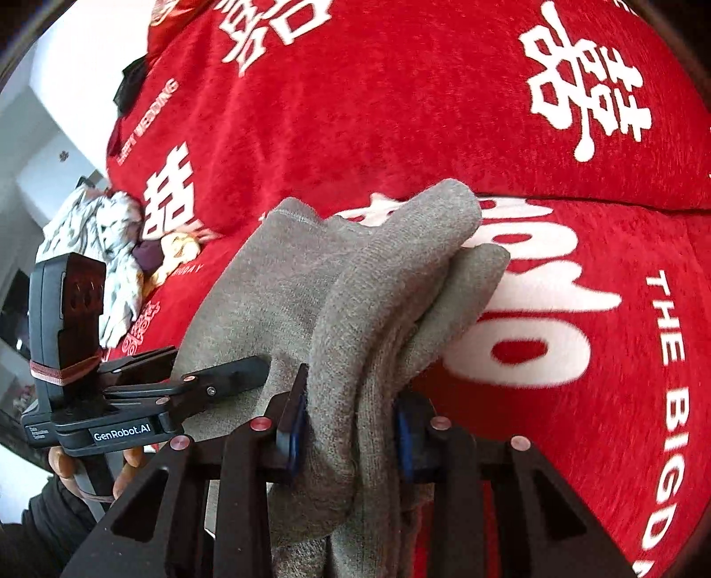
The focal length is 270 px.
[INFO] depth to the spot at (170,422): 0.097 metres.
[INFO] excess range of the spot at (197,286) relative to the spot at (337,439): 0.460 metres.
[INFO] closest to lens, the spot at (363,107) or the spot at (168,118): The spot at (363,107).
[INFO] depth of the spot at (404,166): 0.317 metres.
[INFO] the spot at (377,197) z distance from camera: 0.397 metres.
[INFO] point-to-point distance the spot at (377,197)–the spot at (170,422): 0.391 metres.
